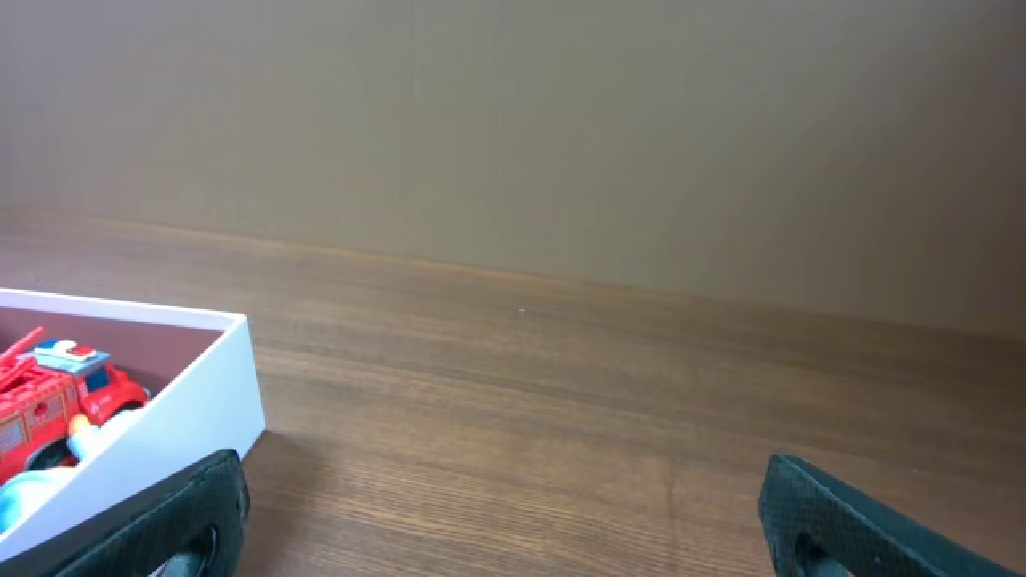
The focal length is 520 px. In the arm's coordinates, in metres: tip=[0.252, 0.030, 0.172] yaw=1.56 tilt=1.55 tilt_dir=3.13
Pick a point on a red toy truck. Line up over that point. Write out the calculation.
Red toy truck: pixel (61, 382)
Going straight down, the gripper lands: below the picture
Offset right in the picture ≈ -0.241 m
Offset up in the picture ≈ 0.163 m
Picture right, in the arm's axes = (cos(yaw), sin(yaw)) = (cos(1.56), sin(1.56)) = (0.011, 1.000)
Picture up, in the arm's axes = (-sin(yaw), cos(yaw)) = (-1.000, 0.011)
Move = offset right × picture right + offset up × picture up = -0.241 × (0.011, 1.000) + 0.163 × (-1.000, 0.011) = (-0.166, -0.239) m
Target = tip + move = (0.252, 0.030) + (-0.166, -0.239) = (0.086, -0.209) m
Length of the move = √((-0.166)² + (-0.239)²) = 0.291 m
Lined up before the move (within 0.02 m)? 0.291 ≥ 0.02, so no
